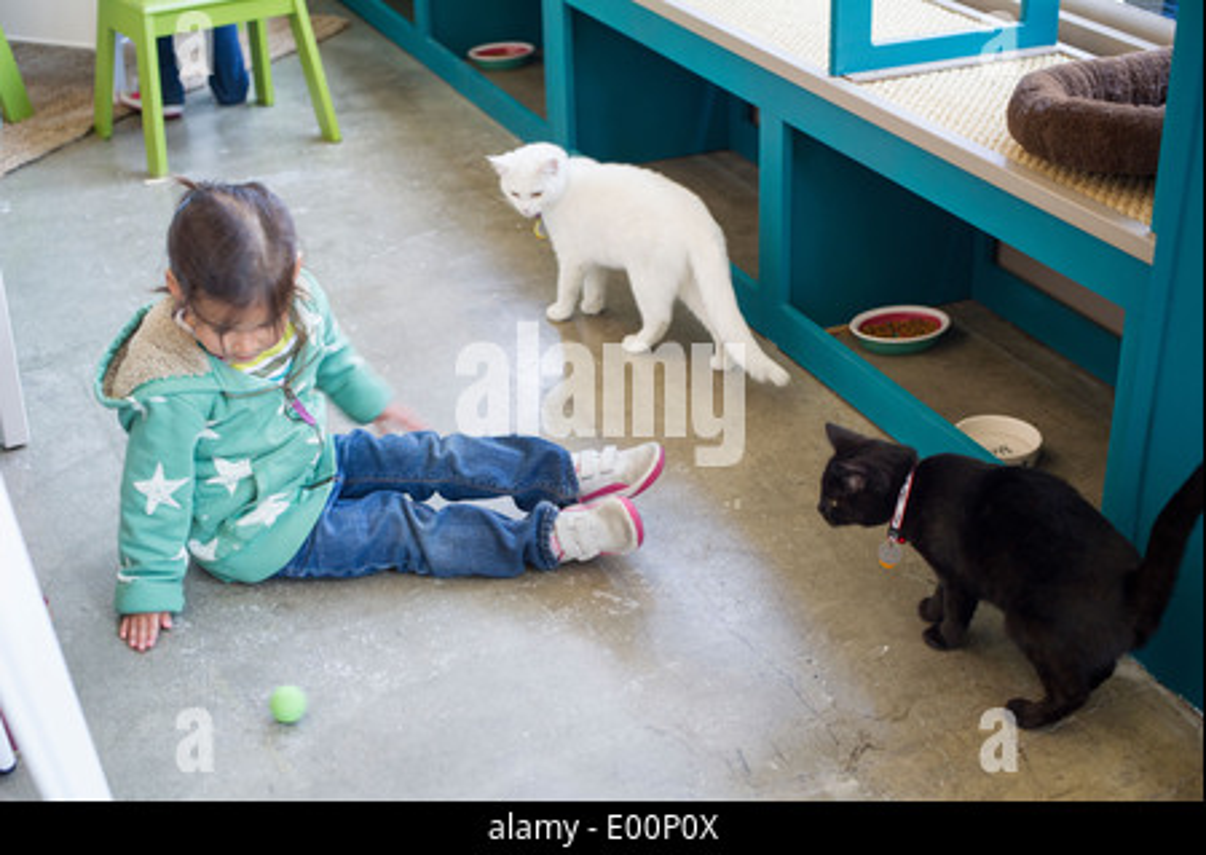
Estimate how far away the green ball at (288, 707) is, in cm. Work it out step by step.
Edges: (288, 684), (288, 725)
Physical size ≈ 5.1 cm
Size in pixels = 725 − 684 = 41 px
Focal length ≈ 1410 px
Distance from the camera = focal length × physical size ÷ size in pixels = 1410 × 5.1 ÷ 41 = 175.4 cm
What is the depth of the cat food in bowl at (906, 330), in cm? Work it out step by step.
Edges: (848, 328), (950, 328)
Physical size ≈ 18.5 cm
Size in pixels = 950 − 848 = 102 px
Distance from the camera = focal length × physical size ÷ size in pixels = 1410 × 18.5 ÷ 102 = 255.7 cm
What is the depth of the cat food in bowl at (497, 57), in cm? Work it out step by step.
Edges: (467, 57), (536, 53)
Physical size ≈ 19.8 cm
Size in pixels = √((536 − 467)² + (57 − 53)²) = 69 px
Distance from the camera = focal length × physical size ÷ size in pixels = 1410 × 19.8 ÷ 69 = 404.6 cm
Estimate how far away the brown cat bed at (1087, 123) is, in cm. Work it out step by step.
Edges: (1005, 114), (1164, 114)
Physical size ≈ 21.1 cm
Size in pixels = 1164 − 1005 = 159 px
Distance from the camera = focal length × physical size ÷ size in pixels = 1410 × 21.1 ÷ 159 = 187.1 cm
